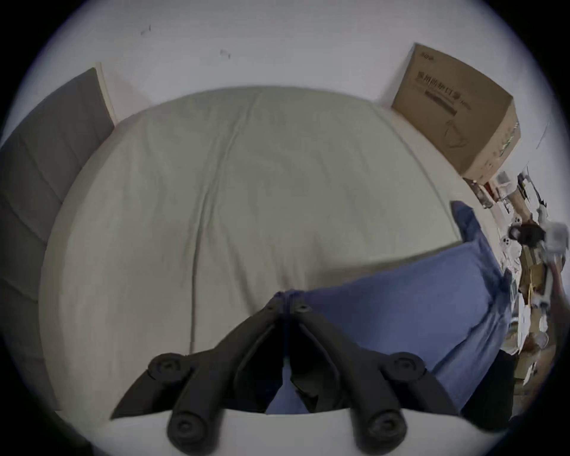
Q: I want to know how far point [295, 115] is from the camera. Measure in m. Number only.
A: 0.391
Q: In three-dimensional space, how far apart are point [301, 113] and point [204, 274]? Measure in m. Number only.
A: 0.461
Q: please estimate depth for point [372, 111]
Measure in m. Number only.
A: 0.541
